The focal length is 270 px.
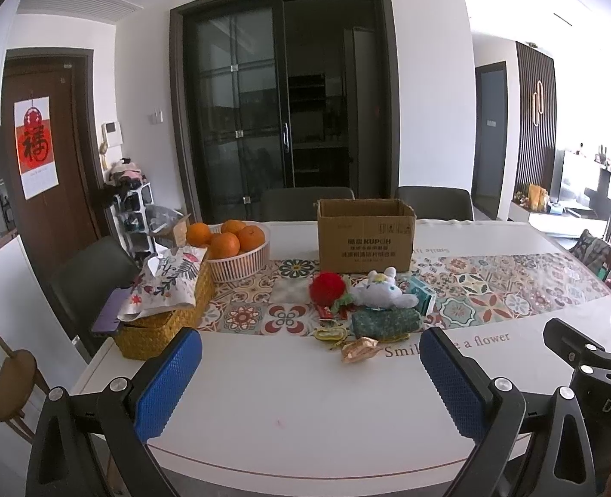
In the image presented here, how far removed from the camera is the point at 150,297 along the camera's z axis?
0.386 m

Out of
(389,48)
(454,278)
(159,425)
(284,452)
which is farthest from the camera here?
(389,48)

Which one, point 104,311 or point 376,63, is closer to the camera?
point 104,311

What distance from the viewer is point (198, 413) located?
1.076ft

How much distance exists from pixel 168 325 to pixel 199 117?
1.802 metres

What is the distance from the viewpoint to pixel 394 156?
1.632m

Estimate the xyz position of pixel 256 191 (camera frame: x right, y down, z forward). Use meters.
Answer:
(-0.367, -0.429, 1.945)

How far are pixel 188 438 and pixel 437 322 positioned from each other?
0.499 metres

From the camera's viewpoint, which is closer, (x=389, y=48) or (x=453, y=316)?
(x=453, y=316)

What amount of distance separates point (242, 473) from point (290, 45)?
2.202 m

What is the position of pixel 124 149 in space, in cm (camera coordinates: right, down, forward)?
(-150.0, -82.3, 170.8)

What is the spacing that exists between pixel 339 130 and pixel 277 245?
1390 mm

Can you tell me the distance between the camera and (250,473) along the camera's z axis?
0.801ft

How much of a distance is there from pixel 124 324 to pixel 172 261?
15.3 cm

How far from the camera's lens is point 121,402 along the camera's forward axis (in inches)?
2.19

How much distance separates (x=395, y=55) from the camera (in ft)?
4.300

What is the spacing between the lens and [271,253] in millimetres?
792

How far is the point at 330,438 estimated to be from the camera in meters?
0.293

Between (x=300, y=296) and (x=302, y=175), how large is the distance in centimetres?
162.1

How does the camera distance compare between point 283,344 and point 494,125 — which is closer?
point 283,344

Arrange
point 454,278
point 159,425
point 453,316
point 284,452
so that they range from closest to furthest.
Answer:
1. point 159,425
2. point 284,452
3. point 453,316
4. point 454,278

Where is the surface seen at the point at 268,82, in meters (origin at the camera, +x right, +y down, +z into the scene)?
(-0.257, -1.150, 1.561)

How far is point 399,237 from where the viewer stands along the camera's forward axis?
0.601 metres
